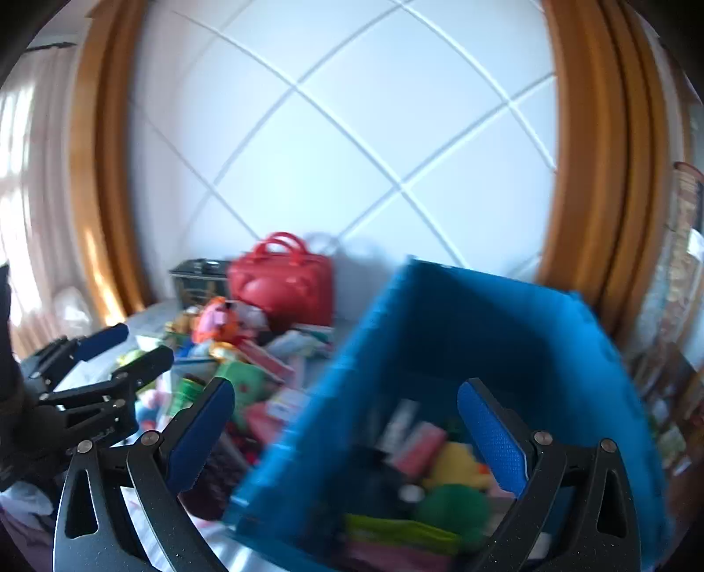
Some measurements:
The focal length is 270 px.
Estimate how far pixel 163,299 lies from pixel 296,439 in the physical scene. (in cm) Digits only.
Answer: 115.1
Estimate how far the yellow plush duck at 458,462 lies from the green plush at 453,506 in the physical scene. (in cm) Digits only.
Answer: 8.0
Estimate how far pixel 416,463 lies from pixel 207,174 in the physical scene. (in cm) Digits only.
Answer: 96.0
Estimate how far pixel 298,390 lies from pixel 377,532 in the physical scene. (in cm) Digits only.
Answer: 33.0
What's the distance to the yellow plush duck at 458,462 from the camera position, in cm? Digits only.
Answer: 34.9
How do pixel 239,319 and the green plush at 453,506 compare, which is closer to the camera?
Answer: green plush at 453,506
